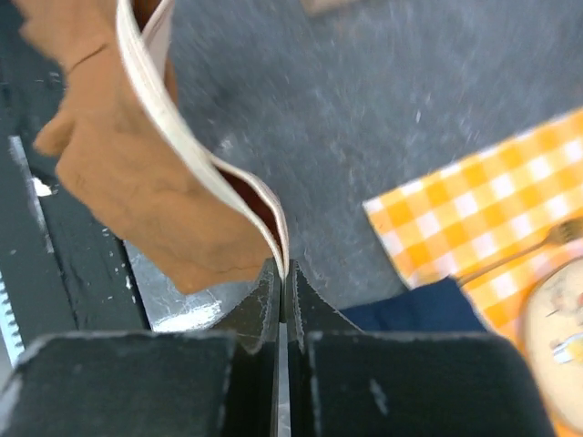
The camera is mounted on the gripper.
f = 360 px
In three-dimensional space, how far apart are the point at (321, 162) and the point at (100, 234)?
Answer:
~0.243m
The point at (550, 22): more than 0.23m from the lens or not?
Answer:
Yes
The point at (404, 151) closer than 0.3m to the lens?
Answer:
No
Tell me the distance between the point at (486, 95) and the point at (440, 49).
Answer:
~0.077m
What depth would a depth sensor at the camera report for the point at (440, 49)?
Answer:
~0.419m
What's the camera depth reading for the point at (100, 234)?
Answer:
~0.363m
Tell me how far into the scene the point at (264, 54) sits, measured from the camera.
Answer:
~0.397m
